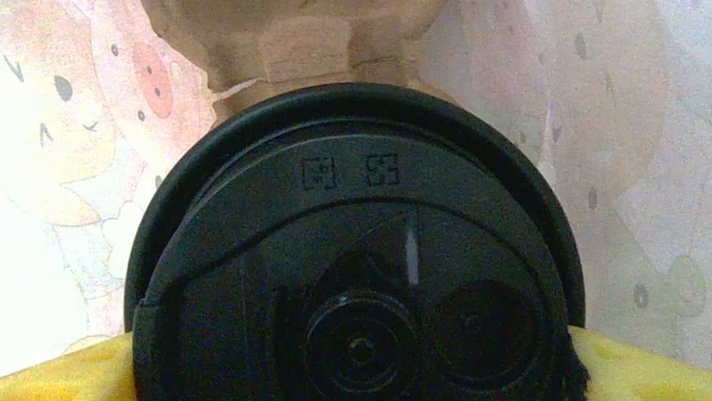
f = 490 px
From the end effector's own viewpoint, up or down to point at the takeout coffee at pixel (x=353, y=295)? up
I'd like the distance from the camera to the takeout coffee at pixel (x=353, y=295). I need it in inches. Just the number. 3
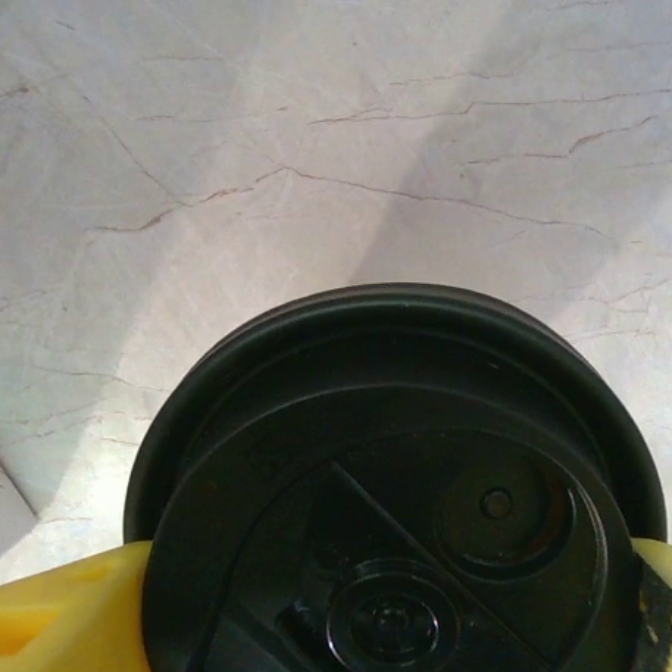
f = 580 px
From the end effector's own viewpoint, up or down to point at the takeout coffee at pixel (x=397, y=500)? up
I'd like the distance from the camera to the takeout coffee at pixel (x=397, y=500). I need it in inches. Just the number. 3
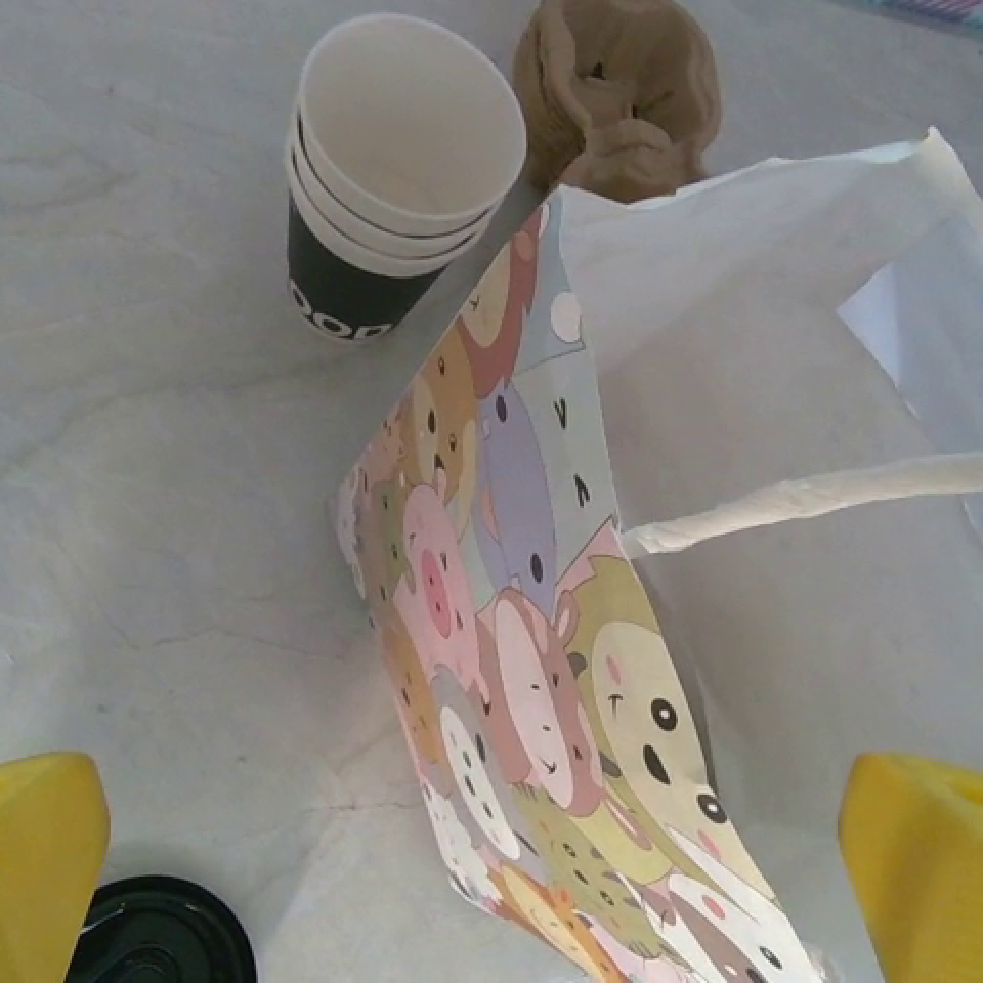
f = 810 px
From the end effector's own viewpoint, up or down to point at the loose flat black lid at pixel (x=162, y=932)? down
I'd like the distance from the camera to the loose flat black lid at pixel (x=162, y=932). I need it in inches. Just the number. 12
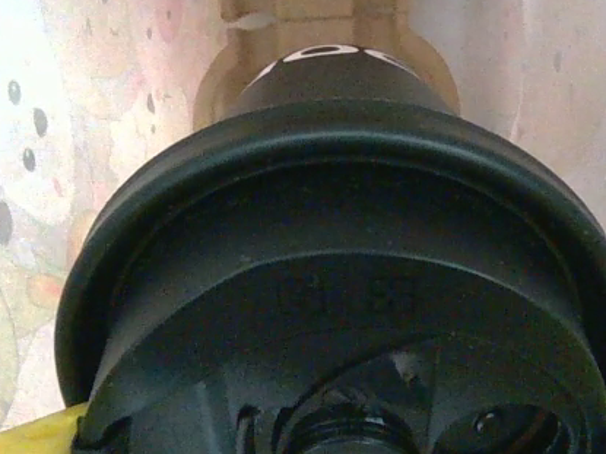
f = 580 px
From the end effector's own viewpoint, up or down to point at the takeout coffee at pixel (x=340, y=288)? up
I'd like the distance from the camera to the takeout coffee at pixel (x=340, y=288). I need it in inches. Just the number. 3
